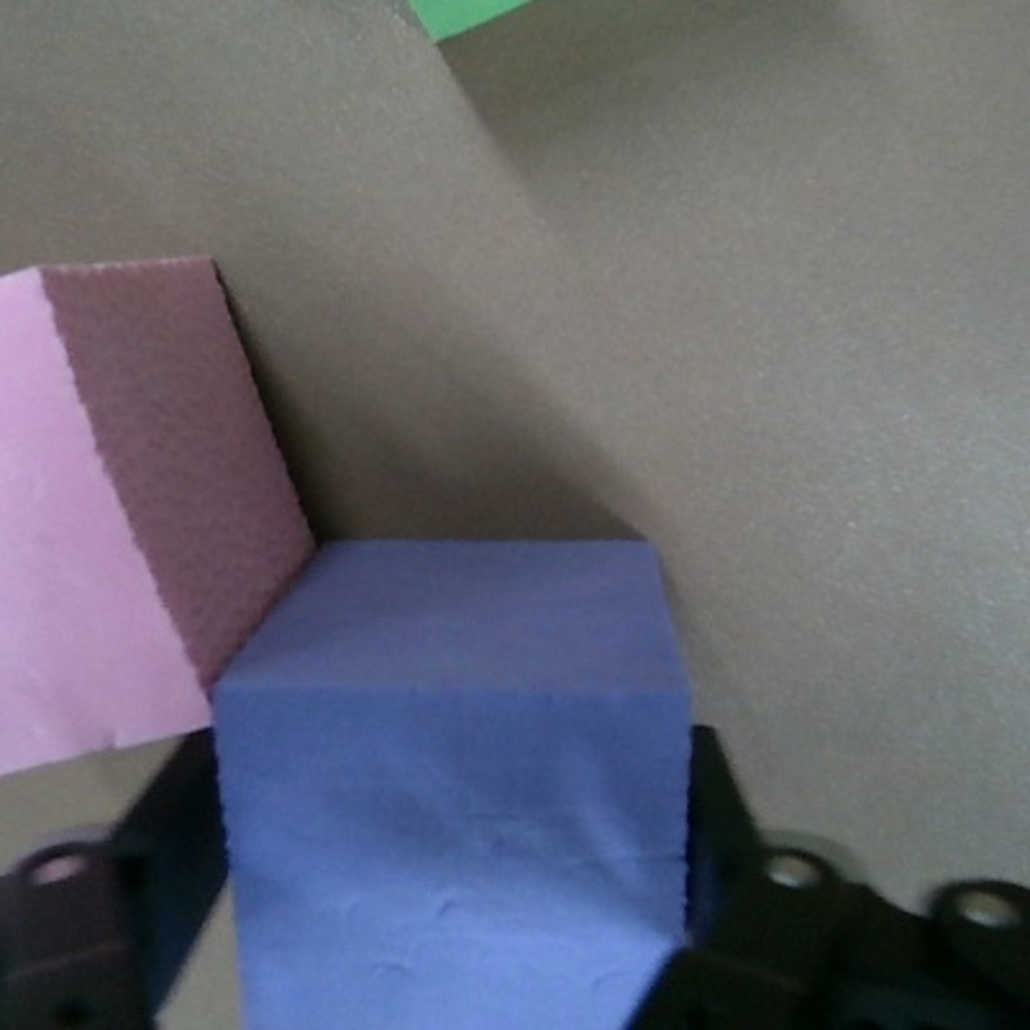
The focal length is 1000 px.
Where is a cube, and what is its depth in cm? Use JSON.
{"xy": [452, 721], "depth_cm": 12.3}
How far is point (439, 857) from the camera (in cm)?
12.6
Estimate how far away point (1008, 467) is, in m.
0.174
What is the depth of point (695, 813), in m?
0.129
